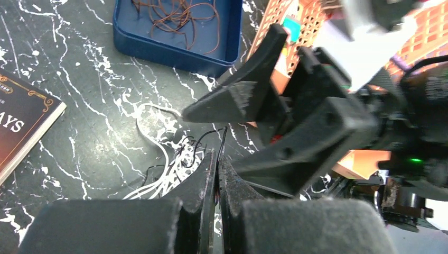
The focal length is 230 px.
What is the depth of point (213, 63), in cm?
34.9
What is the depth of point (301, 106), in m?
0.172
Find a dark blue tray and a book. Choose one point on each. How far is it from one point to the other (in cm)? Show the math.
Dark blue tray: at (160, 48), depth ~ 32.2 cm
Book: at (31, 109), depth ~ 27.2 cm
Difference in the image plane ~ 16.9 cm
Depth difference = 32.2 - 27.2 = 5.0 cm
Total distance = sqrt(difference in the image plane**2 + depth difference**2) = sqrt(16.9**2 + 5.0**2) = 17.6 cm
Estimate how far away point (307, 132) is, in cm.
13.6
